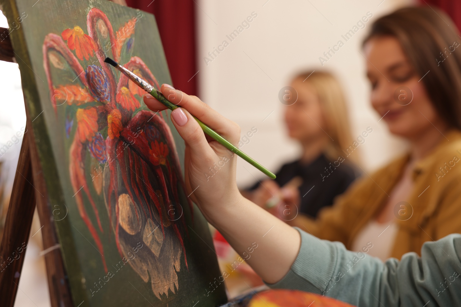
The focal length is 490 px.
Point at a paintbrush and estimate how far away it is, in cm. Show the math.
Position in the image: (173, 106)
Opposite edges: (105, 59), (274, 177)
Size in the image = sqrt((274 - 105)**2 + (177 - 59)**2) = 206 px
Real size ~ 17.5 cm
Distance from the camera = focal length * real size / size in the image = 490 * 17.5 / 206 = 41.6 cm
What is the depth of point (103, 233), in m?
0.362
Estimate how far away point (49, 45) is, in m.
0.359
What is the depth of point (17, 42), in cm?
34.3
